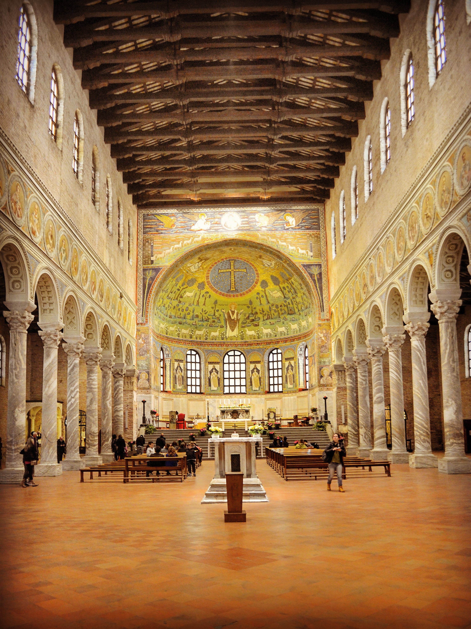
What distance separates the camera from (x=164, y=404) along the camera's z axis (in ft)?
143

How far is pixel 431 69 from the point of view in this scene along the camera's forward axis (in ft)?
62.3

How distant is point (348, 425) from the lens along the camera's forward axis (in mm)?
34500

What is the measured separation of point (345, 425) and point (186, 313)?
50.5 ft

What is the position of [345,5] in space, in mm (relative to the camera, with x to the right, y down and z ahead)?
(3709, -10460, 20797)

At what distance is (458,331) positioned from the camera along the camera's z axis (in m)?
36.7

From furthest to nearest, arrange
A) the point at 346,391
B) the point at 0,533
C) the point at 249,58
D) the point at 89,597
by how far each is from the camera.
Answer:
the point at 346,391 → the point at 249,58 → the point at 0,533 → the point at 89,597

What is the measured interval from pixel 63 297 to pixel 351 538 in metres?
16.5

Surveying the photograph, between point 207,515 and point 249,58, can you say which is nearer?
point 207,515

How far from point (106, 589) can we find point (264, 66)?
22.8m

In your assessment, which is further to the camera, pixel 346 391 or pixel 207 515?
pixel 346 391

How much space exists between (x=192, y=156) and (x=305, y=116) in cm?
816

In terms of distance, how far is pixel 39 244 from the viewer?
64.3 feet

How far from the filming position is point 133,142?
32906mm

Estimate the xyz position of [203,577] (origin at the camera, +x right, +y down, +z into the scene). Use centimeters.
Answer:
(-34, 279, 651)

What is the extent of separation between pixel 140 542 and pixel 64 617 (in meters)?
3.55

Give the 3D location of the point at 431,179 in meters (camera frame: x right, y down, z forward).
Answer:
(6.08, -4.19, 19.06)

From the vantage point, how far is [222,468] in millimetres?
16094

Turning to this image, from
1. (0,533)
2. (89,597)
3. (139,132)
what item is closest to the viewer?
(89,597)

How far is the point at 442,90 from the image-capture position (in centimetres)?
1786

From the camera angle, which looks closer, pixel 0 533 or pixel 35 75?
pixel 0 533

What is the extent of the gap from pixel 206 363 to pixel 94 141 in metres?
23.9

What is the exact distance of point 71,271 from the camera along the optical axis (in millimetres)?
23750
